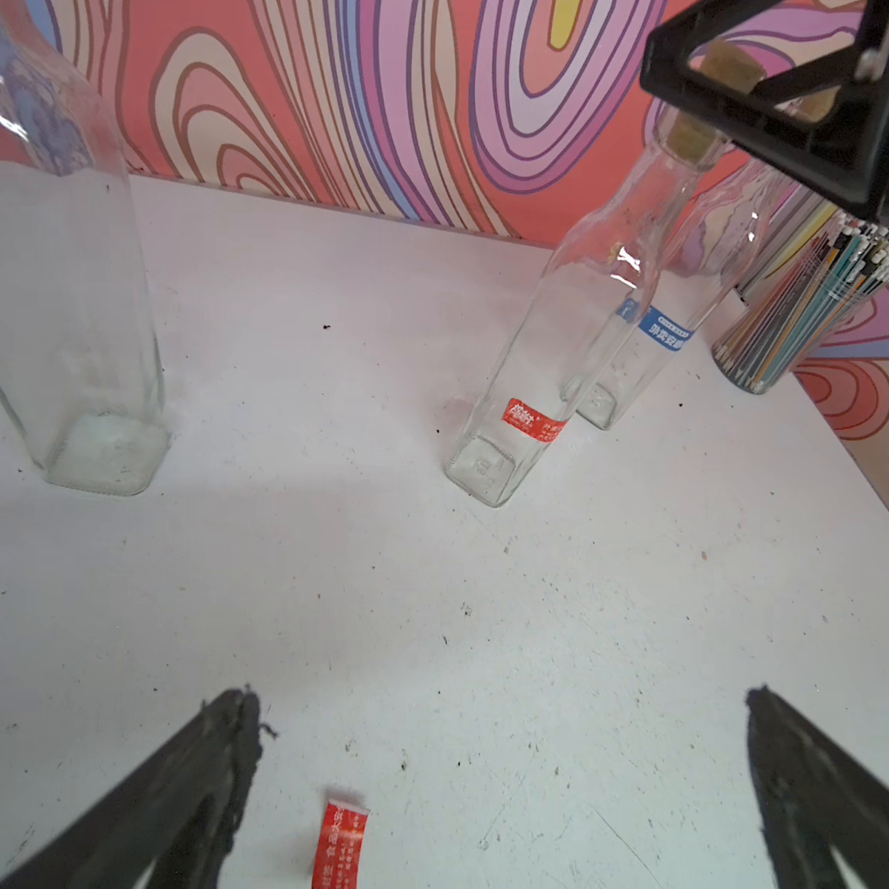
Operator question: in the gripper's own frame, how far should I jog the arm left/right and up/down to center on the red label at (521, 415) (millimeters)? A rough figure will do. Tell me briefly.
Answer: Move the gripper 18 millimeters right and 36 millimeters down.
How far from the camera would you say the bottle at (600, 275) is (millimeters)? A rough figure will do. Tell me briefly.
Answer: Somewhere near 237 millimeters.
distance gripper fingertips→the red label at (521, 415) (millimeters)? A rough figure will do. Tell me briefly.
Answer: My estimate: 213 millimeters.
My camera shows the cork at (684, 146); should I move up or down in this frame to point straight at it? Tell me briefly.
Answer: Needs to go up.
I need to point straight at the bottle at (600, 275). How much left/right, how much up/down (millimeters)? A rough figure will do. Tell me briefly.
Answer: About 52 millimeters right and 45 millimeters up.
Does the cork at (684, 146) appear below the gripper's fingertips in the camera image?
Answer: No.
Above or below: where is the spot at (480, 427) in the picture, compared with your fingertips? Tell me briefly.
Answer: In the picture, the spot at (480, 427) is above the fingertips.
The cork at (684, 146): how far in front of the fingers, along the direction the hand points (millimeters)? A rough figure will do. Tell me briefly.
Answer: Something like 166 millimeters.
